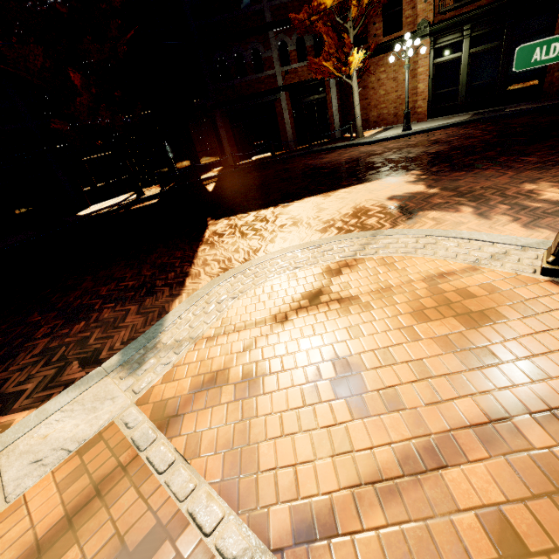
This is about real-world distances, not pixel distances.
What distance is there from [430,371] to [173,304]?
11.5 ft

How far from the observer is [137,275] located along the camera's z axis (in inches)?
221

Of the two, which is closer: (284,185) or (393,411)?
(393,411)

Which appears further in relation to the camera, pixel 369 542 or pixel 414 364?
pixel 414 364

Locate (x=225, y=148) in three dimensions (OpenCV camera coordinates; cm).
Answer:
(-336, -823, 1750)

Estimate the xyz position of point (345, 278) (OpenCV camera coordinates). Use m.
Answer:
(0.89, -0.02, 3.79)

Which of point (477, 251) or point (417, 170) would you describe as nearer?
point (477, 251)

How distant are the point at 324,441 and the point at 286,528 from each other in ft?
1.73

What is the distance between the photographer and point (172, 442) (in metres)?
2.16

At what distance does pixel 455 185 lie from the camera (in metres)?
5.99

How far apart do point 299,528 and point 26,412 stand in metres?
3.13

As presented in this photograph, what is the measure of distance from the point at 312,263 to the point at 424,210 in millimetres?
2622

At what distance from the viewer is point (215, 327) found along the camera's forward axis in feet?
11.2

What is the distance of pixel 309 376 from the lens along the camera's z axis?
239 centimetres

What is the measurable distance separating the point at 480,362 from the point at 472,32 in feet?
55.7

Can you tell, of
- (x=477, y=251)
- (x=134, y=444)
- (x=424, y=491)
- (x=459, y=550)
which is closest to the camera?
(x=459, y=550)

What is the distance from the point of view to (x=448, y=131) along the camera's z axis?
11664 millimetres

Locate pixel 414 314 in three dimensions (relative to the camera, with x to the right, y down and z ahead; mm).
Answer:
(1340, 343, 2775)

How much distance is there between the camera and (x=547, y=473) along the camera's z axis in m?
1.52

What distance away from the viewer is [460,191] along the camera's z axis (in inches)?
221

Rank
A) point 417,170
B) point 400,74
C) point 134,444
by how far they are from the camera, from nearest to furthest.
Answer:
point 134,444, point 417,170, point 400,74

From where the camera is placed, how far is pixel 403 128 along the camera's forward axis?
1333cm

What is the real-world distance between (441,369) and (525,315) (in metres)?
1.02
